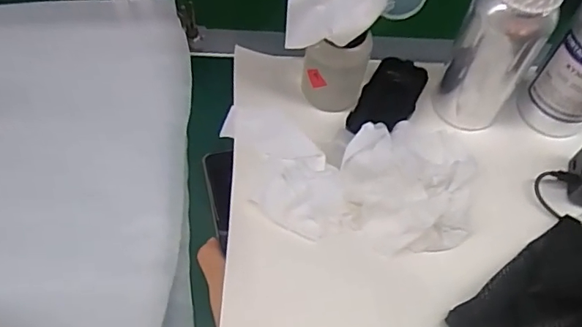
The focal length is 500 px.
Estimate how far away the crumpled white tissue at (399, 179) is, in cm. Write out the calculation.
Endpoints: (341, 176), (475, 176)
True span ≈ 12.3 cm
Span in the image = 475 − 341 = 134 px
Depth = focal length × true span ÷ span in the image = 500 × 12.3 ÷ 134 = 45.9 cm
